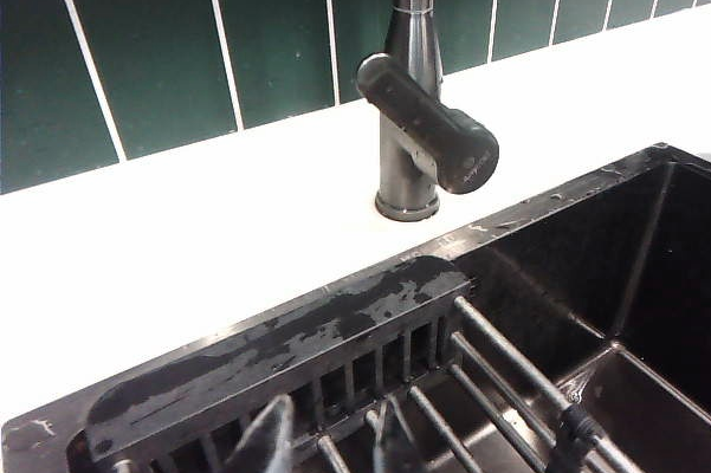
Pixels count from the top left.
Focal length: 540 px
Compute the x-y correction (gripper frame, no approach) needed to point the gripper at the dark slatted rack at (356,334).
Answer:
left 10 mm / down 123 mm
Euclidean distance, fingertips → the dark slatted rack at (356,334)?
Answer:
198 mm
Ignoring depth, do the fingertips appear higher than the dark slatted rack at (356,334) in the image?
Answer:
no
